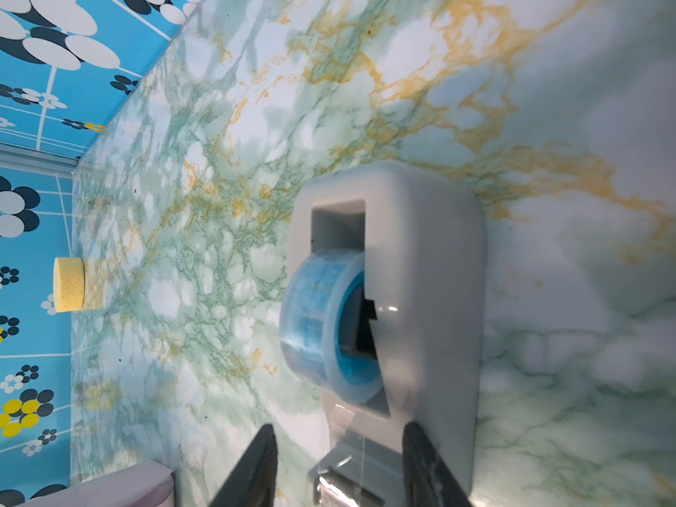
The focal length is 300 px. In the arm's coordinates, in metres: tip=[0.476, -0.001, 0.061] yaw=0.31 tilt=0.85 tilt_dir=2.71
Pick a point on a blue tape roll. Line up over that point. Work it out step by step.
Blue tape roll: at (329, 274)
Spot straight below the gripper: (365, 420)
Offset right in the image ≈ 0.007 m (measured parallel to the ground, though from here the point appears left of the landing spot)
Offset up in the image ≈ 0.047 m
Image right, in the arm's axes = (cos(yaw), sin(yaw)) = (cos(0.31), sin(0.31)) = (0.952, 0.305)
Image up, in the arm's axes = (-sin(yaw), cos(yaw)) = (-0.305, 0.952)
Move = offset right × image right + offset up × image up = 0.007 × (0.952, 0.305) + 0.047 × (-0.305, 0.952) = (-0.008, 0.047) m
New position = tip + move = (0.476, -0.001) + (-0.008, 0.047) = (0.468, 0.046) m
Distance to move = √((-0.008)² + 0.047²) = 0.048 m
Lined up already (within 0.02 m)? 0.048 ≥ 0.02, so no
